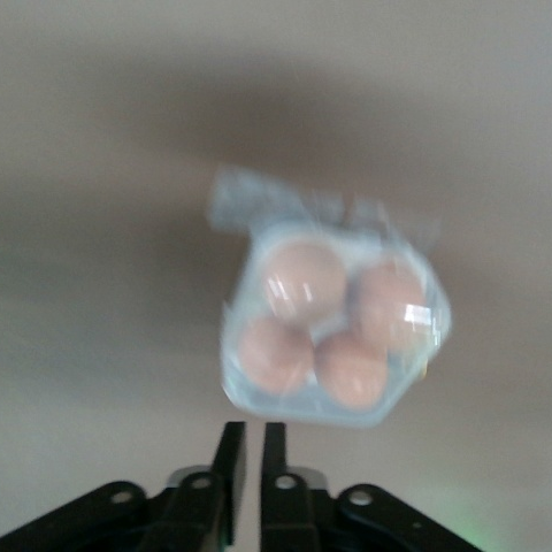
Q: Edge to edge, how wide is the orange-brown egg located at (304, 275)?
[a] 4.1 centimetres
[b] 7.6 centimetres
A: [a]
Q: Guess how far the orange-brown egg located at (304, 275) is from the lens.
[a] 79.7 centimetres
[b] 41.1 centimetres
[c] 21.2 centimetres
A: [c]
